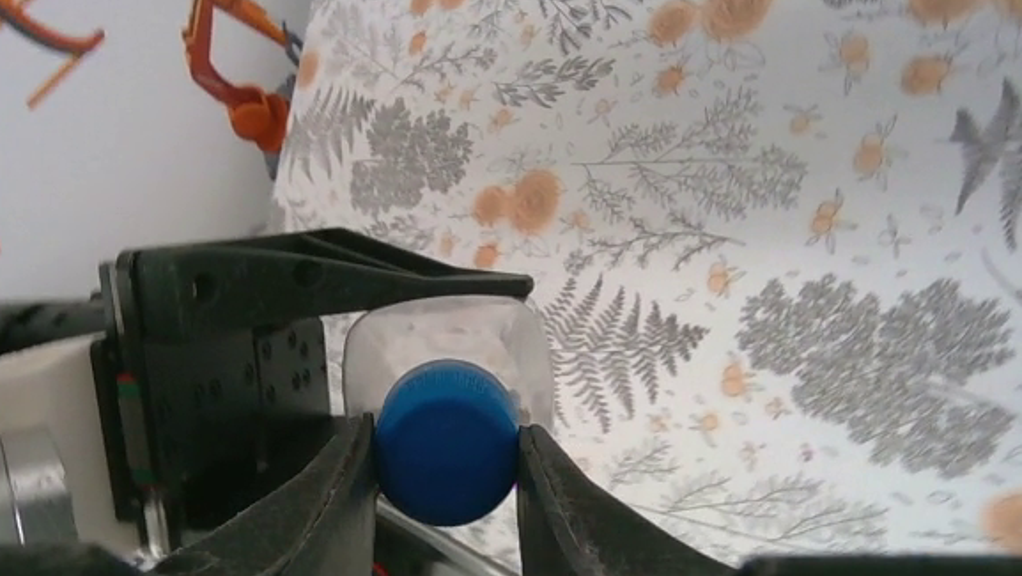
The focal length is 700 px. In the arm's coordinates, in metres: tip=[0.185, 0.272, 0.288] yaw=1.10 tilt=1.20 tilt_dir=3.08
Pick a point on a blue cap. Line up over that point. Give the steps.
Blue cap: pixel (449, 415)
Where the gripper would land: (854, 449)
Offset right in the image ≈ 0.013 m (measured parallel to the ground, though from here the point appears left of the landing spot)
Offset up in the image ≈ 0.003 m
Image right, in the arm's axes = (cos(yaw), sin(yaw)) = (cos(1.10), sin(1.10)) = (0.454, 0.891)
Image up, in the arm's axes = (-sin(yaw), cos(yaw)) = (-0.891, 0.454)
Move = offset right × image right + offset up × image up = 0.013 × (0.454, 0.891) + 0.003 × (-0.891, 0.454) = (0.003, 0.013) m
New position = tip + move = (0.185, 0.272) + (0.003, 0.013) = (0.188, 0.285) m
Distance to move = √(0.003² + 0.013²) = 0.013 m
Lined up before the move (within 0.02 m)? 0.013 < 0.02, so yes
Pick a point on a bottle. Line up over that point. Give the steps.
Bottle: pixel (452, 371)
Where the gripper would land: (854, 449)
Offset right in the image ≈ 0.008 m (measured parallel to the ground, though from here the point appears left of the landing spot)
Offset up in the image ≈ 0.012 m
Image right, in the arm's axes = (cos(yaw), sin(yaw)) = (cos(1.10), sin(1.10)) = (0.454, 0.891)
Image up, in the arm's axes = (-sin(yaw), cos(yaw)) = (-0.891, 0.454)
Move = offset right × image right + offset up × image up = 0.008 × (0.454, 0.891) + 0.012 × (-0.891, 0.454) = (-0.007, 0.013) m
New position = tip + move = (0.185, 0.272) + (-0.007, 0.013) = (0.178, 0.285) m
Distance to move = √((-0.007)² + 0.013²) = 0.015 m
Lined up before the move (within 0.02 m)? 0.015 < 0.02, so yes
